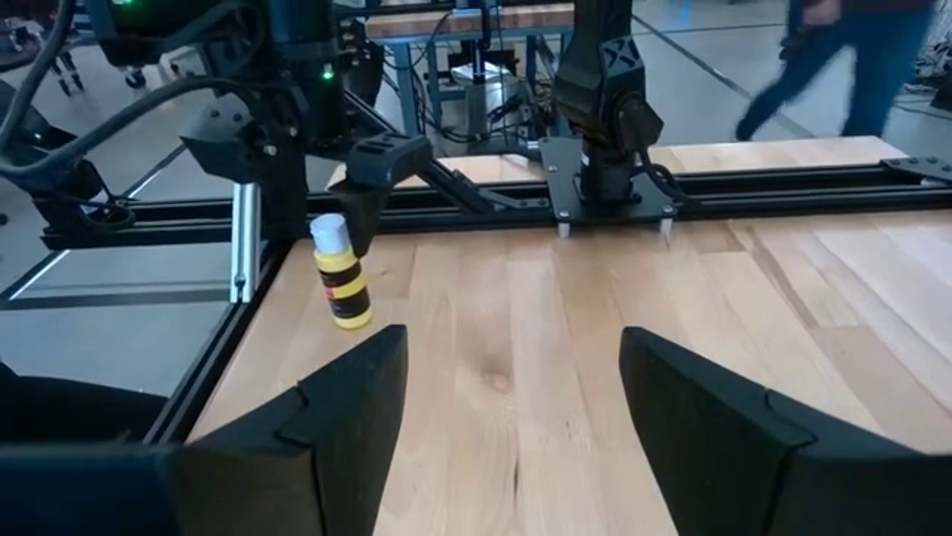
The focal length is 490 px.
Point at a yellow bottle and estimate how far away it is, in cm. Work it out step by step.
Pixel: (338, 262)
Edges: (322, 277), (360, 265)
Apparent span = sqrt((360 - 322)^2 + (277 - 265)^2) = 40 px
Physical span ≈ 3.1 cm
Distance = focal length * physical span / apparent span = 490 * 3.1 / 40 = 38.0 cm
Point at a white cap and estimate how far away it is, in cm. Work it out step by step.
Pixel: (329, 225)
Edges: (323, 214), (336, 254)
Apparent span = sqrt((336 - 323)^2 + (254 - 214)^2) = 42 px
Physical span ≈ 3.2 cm
Distance = focal length * physical span / apparent span = 490 * 3.2 / 42 = 37.3 cm
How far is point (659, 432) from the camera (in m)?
0.09
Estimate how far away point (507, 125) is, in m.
2.61
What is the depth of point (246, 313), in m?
0.45
